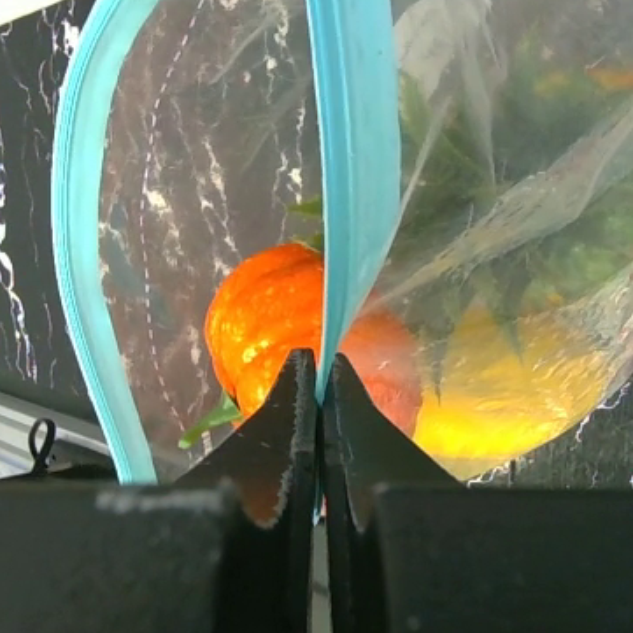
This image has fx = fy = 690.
| the food at pixel (263, 314) axial distance ahead of gripper (cm) | 4 |
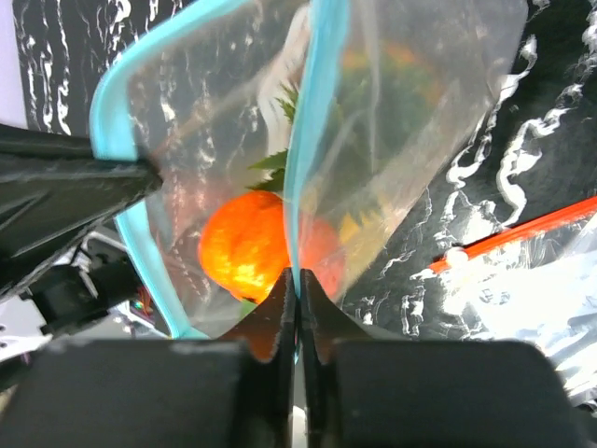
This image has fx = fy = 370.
| the zipper axial distance ahead of gripper (cm) | 11 |
